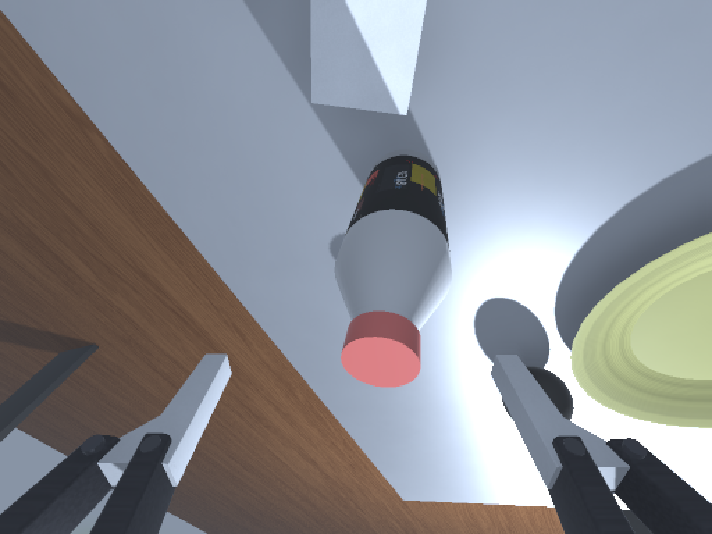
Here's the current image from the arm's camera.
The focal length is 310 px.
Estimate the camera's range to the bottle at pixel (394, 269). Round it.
5 inches

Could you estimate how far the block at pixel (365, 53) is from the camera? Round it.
6 inches

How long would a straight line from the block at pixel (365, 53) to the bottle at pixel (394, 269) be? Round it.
4 inches

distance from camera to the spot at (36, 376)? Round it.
71 inches

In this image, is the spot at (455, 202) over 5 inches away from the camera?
yes

